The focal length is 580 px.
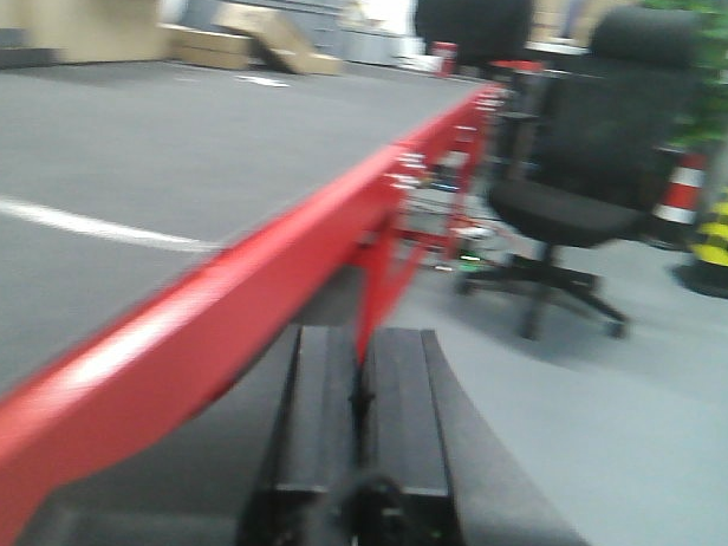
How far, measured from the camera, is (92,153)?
740mm

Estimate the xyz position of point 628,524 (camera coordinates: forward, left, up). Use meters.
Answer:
(1.330, -0.576, -0.547)

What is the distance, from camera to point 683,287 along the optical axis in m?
2.583

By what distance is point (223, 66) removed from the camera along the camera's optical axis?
1.557 m

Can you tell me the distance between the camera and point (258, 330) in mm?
536

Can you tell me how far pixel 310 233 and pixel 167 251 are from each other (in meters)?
0.179

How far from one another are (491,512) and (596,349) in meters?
2.079

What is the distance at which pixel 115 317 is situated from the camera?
1.246ft

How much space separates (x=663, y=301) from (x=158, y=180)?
7.415 feet

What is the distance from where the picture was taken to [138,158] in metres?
0.744

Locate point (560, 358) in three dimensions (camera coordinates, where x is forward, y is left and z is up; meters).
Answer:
(1.918, -0.631, -0.274)

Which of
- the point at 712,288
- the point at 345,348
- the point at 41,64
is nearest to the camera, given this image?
the point at 345,348

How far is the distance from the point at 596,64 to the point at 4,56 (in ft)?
5.949

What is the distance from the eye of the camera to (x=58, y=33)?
1223 mm

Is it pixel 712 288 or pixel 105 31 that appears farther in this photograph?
pixel 712 288

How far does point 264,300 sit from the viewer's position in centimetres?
53.7

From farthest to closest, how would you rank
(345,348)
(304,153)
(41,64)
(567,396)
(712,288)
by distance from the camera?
(712,288), (567,396), (41,64), (304,153), (345,348)

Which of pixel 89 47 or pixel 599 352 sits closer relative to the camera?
pixel 89 47

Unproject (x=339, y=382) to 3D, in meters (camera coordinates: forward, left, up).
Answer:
(0.096, 0.004, -0.018)

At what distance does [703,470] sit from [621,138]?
1.080 m

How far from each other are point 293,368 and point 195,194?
0.585 meters

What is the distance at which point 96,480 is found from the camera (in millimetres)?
65
